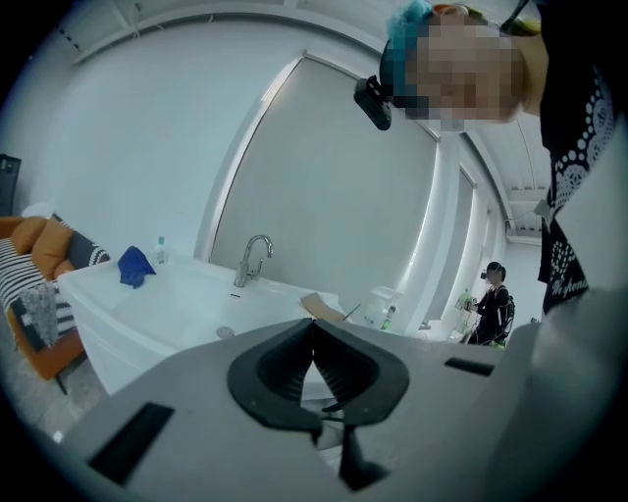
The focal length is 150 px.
Question: Estimate the camera's range to the surface at column 409, row 190. Measure in mm. Digits only.
Answer: 1096

Question: Estimate the camera's range to the surface at column 352, row 157. Measure in mm. Digits only.
Answer: 923

Question: Estimate the camera's range to the surface at column 278, row 164. Measure in mm. Digits only.
Answer: 814

